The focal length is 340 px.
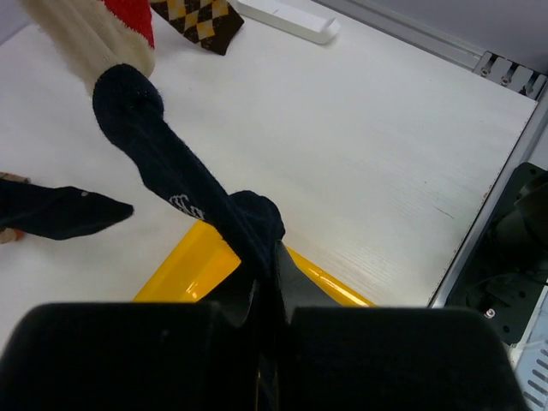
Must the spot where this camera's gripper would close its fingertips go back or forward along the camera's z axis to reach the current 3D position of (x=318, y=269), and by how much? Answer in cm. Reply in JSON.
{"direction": "forward", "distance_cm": 15.4}

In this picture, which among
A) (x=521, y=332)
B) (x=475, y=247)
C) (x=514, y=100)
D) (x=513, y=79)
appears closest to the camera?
(x=521, y=332)

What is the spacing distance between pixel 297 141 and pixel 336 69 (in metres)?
0.128

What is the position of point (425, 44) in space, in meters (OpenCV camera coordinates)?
(0.220, -0.237, 0.487)

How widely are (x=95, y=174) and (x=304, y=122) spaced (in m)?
0.270

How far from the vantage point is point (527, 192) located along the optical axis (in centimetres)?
27.5

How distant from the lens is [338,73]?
458 millimetres

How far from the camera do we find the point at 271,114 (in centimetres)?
43.8

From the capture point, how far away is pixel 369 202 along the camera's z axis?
0.385 metres

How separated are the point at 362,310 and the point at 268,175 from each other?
373 millimetres

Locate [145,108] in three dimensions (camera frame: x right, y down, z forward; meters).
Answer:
(-0.038, -0.029, 0.097)

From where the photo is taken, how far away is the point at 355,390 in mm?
29

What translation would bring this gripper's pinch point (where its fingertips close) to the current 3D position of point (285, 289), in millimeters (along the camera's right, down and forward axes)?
(6, 3, -61)

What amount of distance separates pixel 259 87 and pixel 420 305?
333mm

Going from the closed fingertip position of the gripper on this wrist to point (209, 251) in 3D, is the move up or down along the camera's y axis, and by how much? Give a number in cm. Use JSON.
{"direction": "down", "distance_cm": 2.8}

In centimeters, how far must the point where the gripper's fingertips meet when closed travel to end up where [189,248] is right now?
18.4

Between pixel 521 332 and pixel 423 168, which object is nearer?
pixel 521 332

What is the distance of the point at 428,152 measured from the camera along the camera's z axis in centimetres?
40.6

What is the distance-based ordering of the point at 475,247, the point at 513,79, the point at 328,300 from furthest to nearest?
the point at 513,79 → the point at 475,247 → the point at 328,300

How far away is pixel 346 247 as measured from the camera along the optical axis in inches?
14.44

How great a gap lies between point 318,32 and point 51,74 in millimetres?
389

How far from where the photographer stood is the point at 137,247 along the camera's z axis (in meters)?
0.377

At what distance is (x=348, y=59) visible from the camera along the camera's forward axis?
1.530 ft

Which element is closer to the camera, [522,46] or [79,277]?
[79,277]

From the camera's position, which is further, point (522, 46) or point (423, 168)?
point (522, 46)

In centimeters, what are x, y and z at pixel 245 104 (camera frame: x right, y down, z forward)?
(-3.9, -13.6, 44.6)

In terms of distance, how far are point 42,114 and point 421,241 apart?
1.691 ft
